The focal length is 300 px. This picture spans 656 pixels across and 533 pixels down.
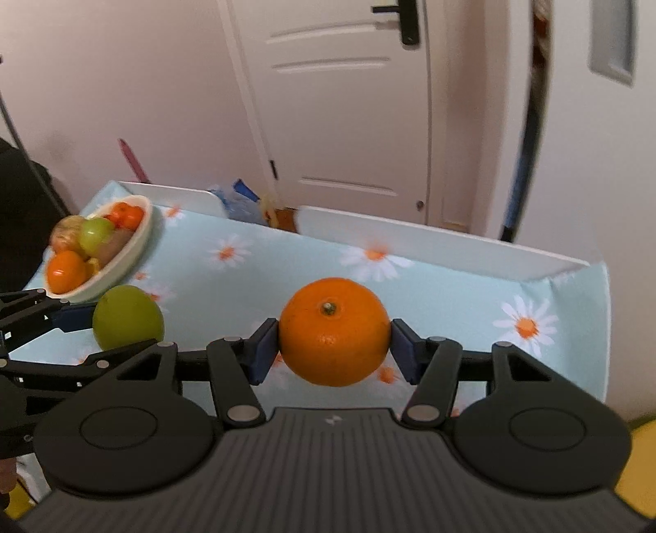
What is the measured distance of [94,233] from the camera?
0.997 ft

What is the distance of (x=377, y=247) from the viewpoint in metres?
0.27

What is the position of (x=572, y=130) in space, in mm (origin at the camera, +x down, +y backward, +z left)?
(-102, -181, -202)

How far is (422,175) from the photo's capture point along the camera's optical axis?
116.5 cm

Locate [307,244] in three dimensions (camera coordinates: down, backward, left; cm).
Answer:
(-0.7, -29.6, 2.3)

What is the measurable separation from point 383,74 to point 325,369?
1069 millimetres

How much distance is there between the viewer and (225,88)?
1127 millimetres

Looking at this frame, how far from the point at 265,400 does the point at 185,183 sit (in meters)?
1.11

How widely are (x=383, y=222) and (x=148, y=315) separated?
0.19 m

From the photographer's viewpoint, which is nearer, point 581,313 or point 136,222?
point 581,313

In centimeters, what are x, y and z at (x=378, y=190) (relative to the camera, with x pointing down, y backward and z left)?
(-27.0, -131.6, -20.4)

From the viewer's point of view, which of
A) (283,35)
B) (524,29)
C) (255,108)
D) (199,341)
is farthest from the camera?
(255,108)

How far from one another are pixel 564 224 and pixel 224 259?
1.149ft

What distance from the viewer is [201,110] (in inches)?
41.61

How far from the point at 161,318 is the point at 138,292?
2.3 cm

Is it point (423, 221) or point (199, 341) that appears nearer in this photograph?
point (199, 341)

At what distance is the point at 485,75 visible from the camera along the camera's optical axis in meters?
0.78

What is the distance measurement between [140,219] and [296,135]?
1.07m

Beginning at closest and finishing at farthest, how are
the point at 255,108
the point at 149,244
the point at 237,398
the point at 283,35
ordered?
the point at 237,398
the point at 149,244
the point at 283,35
the point at 255,108

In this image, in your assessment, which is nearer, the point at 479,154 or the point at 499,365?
the point at 499,365

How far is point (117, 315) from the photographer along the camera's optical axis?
148 millimetres

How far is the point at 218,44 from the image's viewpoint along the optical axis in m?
1.00

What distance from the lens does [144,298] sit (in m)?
0.17
